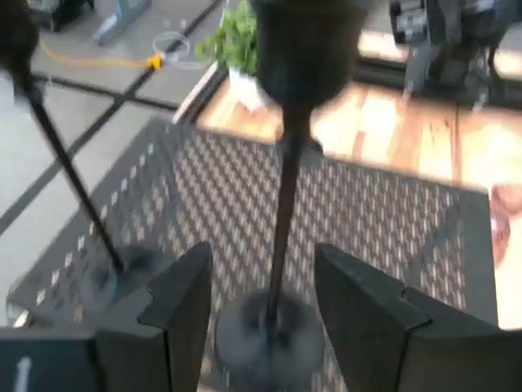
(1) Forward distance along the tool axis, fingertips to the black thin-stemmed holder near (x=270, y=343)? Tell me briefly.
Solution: 70 mm forward.
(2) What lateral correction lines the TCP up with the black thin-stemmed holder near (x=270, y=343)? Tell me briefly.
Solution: Looks like 11 mm to the right.
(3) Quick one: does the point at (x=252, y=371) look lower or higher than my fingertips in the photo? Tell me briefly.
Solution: In the photo, the point at (x=252, y=371) appears lower than the fingertips.
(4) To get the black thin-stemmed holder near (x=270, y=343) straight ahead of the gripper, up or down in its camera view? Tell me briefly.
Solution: Looks like down.
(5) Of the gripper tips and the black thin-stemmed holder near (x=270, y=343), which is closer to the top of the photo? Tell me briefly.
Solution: The gripper tips are closer to the top edge than the black thin-stemmed holder near (x=270, y=343).
